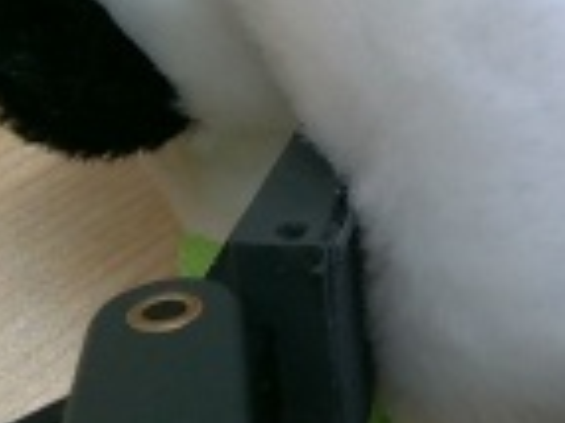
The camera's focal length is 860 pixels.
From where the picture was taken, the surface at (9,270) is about 15.0 centimeters away.
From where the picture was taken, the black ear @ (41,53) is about 11.3 centimeters away.
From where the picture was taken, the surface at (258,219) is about 8.1 centimeters away.
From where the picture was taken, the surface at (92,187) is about 15.6 centimeters away.
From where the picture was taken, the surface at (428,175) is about 7.9 centimeters away.
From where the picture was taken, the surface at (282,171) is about 9.0 centimeters away.
